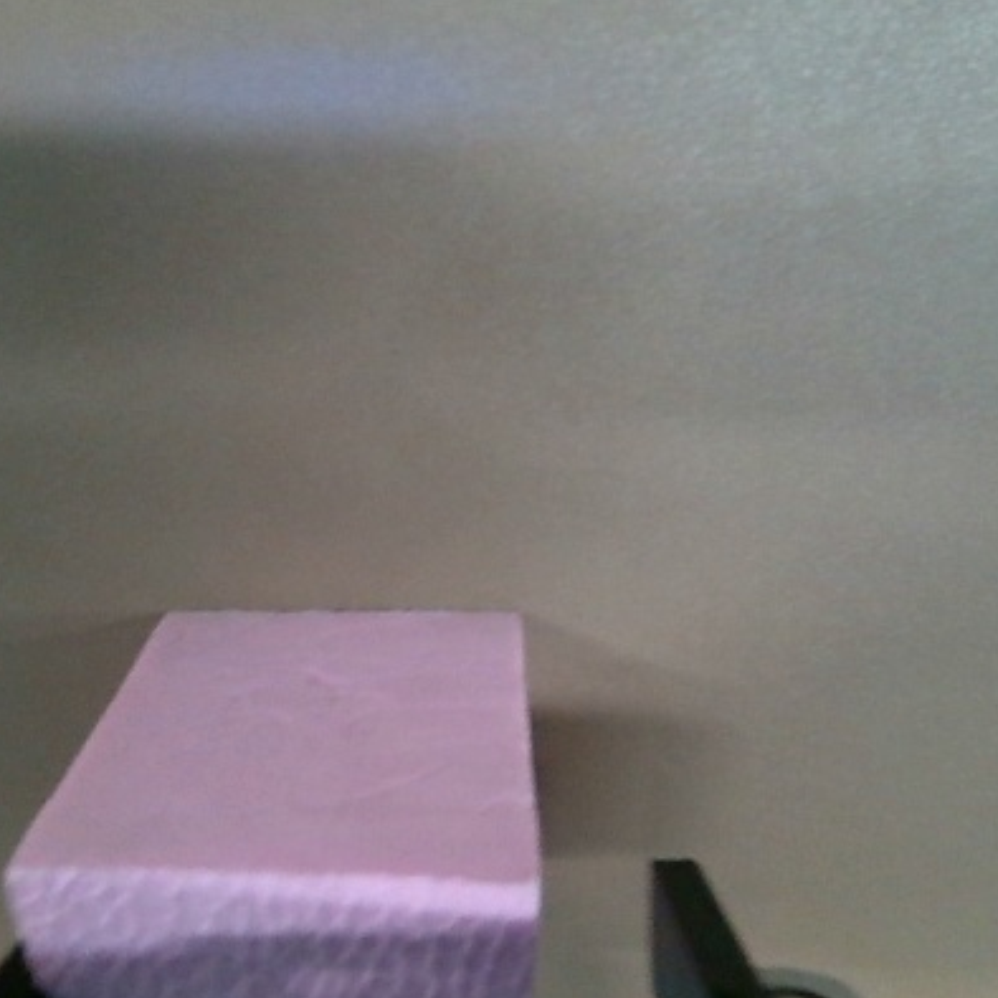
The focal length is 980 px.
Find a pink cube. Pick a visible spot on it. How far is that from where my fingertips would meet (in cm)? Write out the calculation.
Where the fingertips would meet: at (392, 882), depth: about 16.4 cm
Pink cube: at (312, 801), depth: about 11.9 cm
Ahead = object depth - fingertip depth = 11.9 - 16.4 = -4.5 cm
Right of the fingertips: about -0.7 cm
Down from the fingertips: about -2.6 cm
Distance = sqrt(ahead^2 + right^2 + down^2) = sqrt((-4.5)^2 + (-0.7)^2 + (-2.6)^2) = 5.2 cm
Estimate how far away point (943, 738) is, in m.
0.17
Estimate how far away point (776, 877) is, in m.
0.18
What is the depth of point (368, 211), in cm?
13.9
